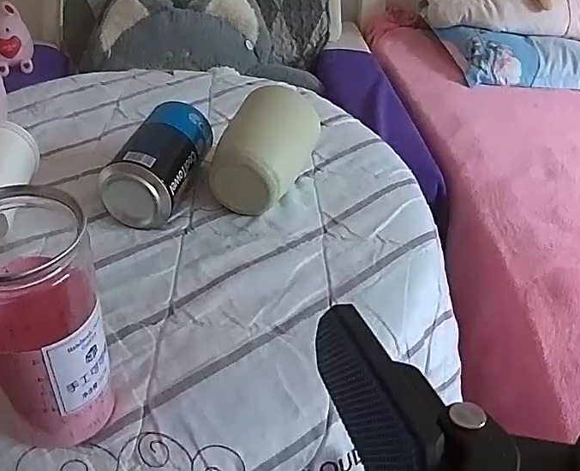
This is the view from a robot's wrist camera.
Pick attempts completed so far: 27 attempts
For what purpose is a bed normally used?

Sleeping or resting

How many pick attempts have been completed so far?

27 attempts

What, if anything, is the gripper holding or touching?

The visible part of the gripper does not appear to be holding or touching any object.

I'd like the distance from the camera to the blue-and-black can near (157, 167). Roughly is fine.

about 39 cm

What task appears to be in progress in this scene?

The gripper appears to be positioned to handle the containers on the table, although the exact task is unclear.

